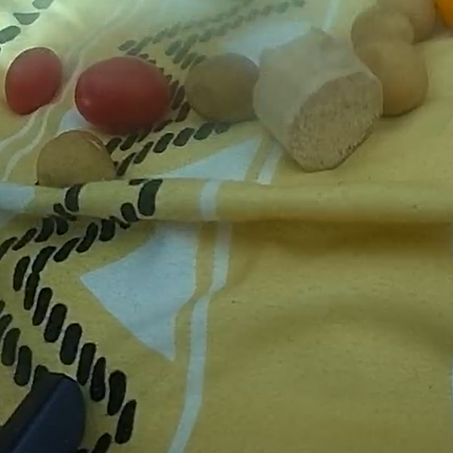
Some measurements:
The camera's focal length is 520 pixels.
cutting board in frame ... N.
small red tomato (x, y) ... <33, 80>
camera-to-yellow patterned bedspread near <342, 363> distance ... 0.101m.
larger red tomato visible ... Y.
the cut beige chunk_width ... 0.031m.
